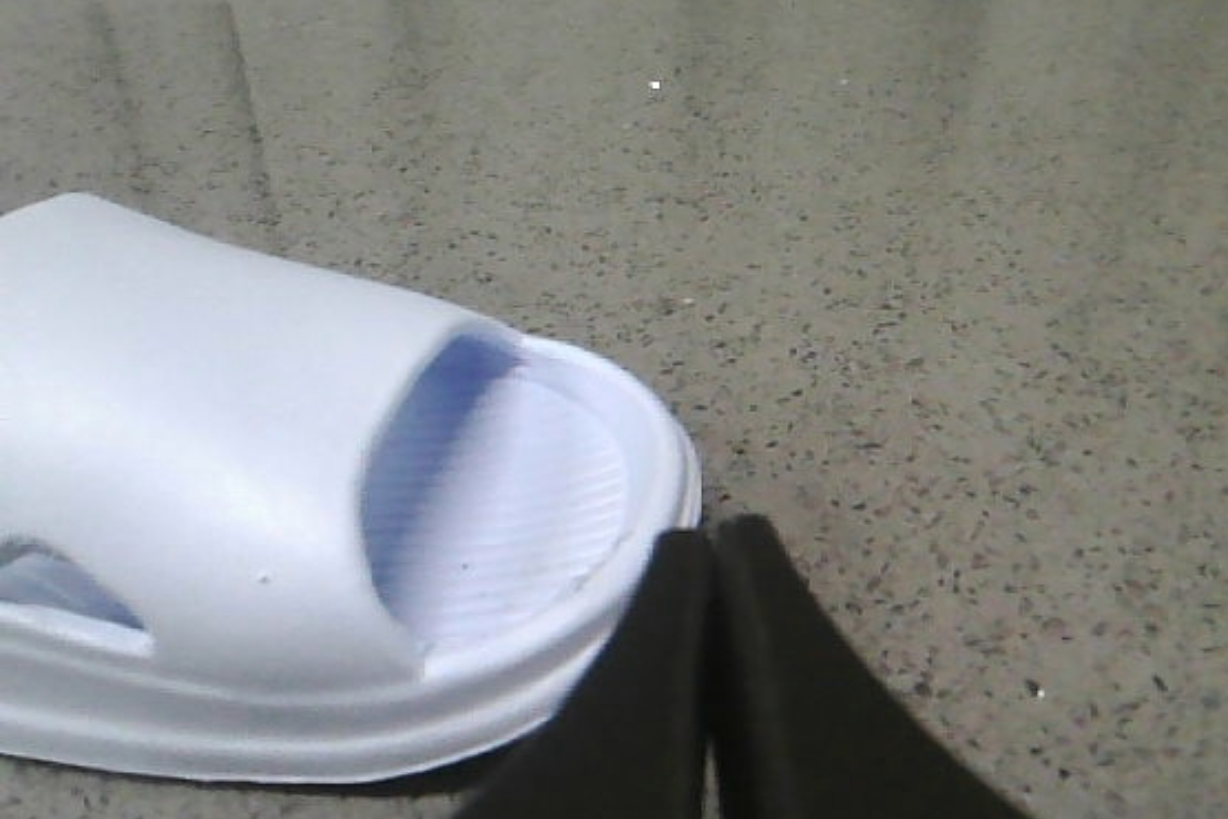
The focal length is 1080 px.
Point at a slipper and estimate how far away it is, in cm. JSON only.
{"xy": [332, 521], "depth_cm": 15.2}
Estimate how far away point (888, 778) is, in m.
0.069
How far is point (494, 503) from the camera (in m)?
0.185
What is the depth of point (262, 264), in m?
0.202
